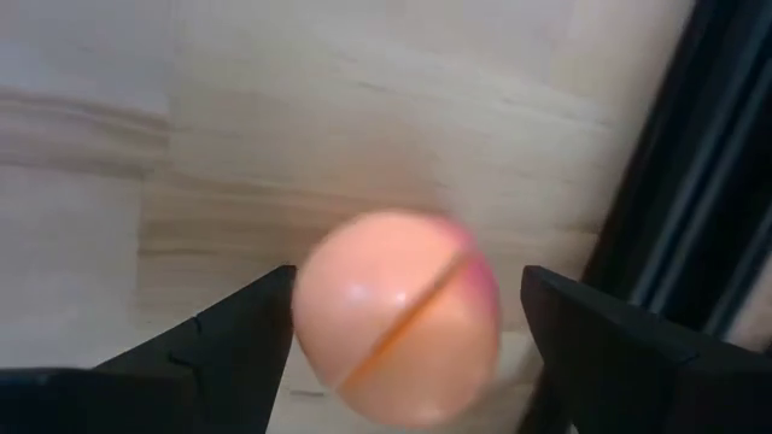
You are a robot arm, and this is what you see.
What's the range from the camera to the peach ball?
9.0 centimetres.

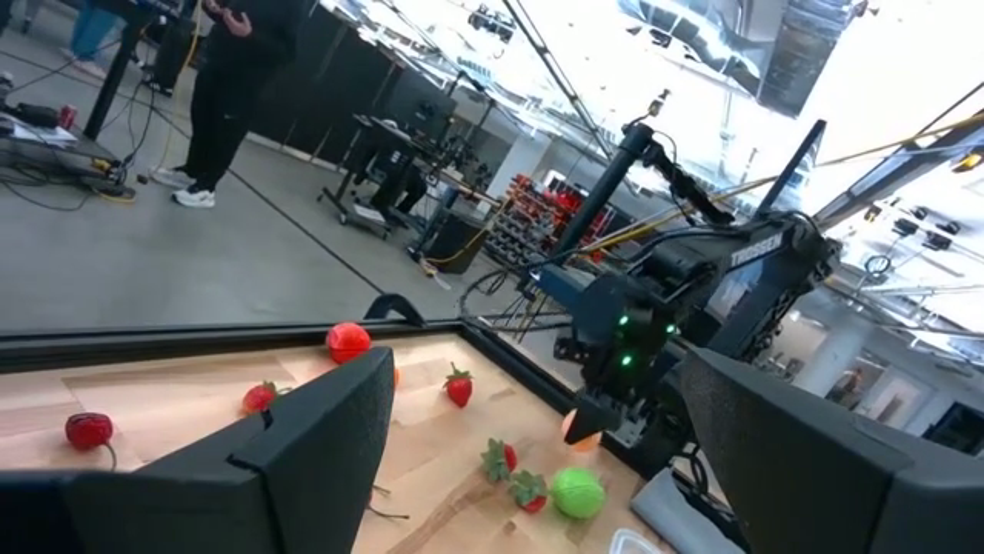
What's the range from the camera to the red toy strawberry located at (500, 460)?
49.8 centimetres.

